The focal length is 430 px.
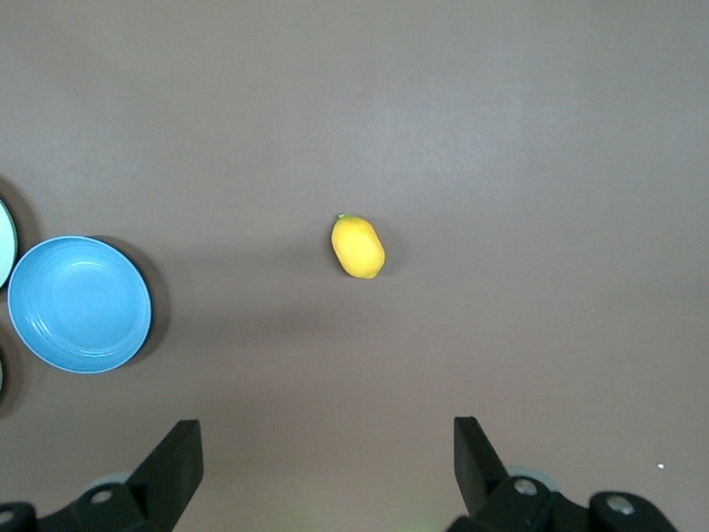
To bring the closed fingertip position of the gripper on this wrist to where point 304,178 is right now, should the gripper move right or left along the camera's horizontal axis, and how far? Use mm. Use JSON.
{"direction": "left", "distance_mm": 62}

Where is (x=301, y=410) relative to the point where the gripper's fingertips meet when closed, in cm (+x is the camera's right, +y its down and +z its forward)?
(-7.3, 15.6, 48.4)

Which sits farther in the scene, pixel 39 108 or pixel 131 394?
pixel 131 394

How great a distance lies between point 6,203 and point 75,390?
288mm

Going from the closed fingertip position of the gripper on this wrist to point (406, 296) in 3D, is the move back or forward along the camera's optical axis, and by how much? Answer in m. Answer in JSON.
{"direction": "forward", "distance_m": 0.453}

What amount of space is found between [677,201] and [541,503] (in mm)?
654

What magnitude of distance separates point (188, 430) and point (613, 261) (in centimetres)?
63.1

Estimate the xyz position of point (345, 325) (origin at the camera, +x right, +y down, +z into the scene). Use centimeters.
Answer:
(-1.7, 8.3, 62.4)

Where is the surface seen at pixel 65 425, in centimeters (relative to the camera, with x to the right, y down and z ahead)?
(-44.8, 24.2, 65.3)

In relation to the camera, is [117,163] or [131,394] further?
[131,394]

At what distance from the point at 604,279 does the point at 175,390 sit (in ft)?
2.136

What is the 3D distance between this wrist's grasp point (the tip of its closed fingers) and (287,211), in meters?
0.462

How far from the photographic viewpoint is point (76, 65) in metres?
0.563

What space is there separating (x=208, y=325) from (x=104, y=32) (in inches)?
16.30

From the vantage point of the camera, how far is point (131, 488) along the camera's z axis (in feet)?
0.364

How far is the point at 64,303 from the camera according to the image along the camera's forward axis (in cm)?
60.4

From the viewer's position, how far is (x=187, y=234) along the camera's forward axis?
1.971 feet

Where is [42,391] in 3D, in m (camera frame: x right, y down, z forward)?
(-0.477, 0.188, 0.644)

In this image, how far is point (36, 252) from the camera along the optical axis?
57.9 centimetres

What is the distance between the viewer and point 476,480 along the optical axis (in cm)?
12.1

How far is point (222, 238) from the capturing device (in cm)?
60.2

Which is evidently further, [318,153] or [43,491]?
[43,491]

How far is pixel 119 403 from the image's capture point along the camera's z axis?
0.647 meters

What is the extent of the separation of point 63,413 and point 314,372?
0.392 m

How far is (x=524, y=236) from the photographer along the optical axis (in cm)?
60.1
